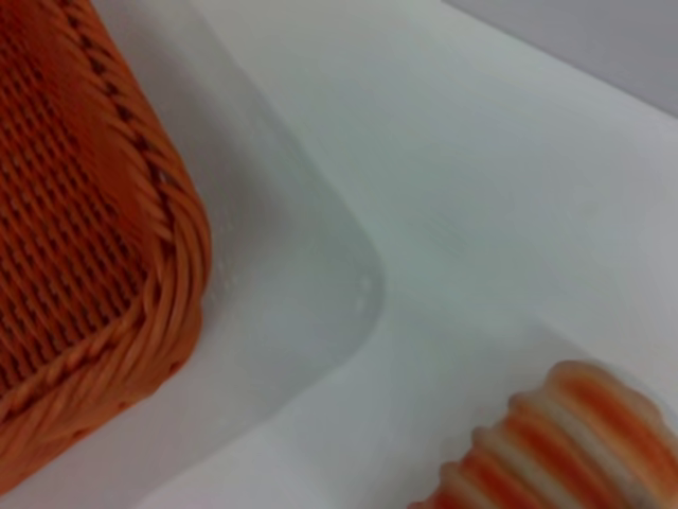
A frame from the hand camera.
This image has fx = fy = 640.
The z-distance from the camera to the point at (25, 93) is 12 inches.
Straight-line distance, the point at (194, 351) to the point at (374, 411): 3 inches.
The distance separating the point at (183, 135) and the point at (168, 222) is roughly 5 inches.
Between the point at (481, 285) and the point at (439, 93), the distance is 4 inches.
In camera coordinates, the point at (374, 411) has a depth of 9 inches.
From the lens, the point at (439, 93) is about 11 inches away.
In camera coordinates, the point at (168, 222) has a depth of 7 inches.
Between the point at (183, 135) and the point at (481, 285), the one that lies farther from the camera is the point at (183, 135).
